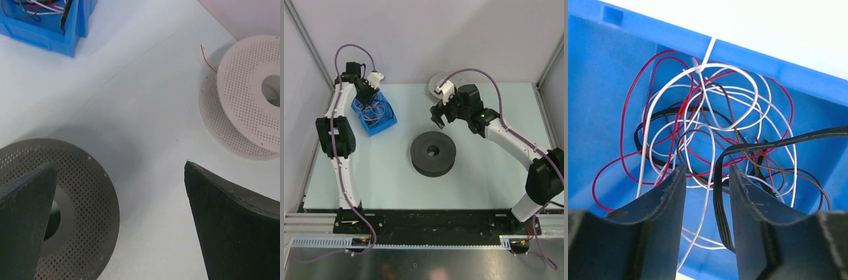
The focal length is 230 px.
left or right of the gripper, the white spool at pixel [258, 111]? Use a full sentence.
With respect to the fingers, the white spool at pixel [258, 111] is located on the right.
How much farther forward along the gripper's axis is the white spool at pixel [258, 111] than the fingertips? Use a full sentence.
Only counting the approach direction, the white spool at pixel [258, 111] is forward of the fingertip plane by 16.8 centimeters.
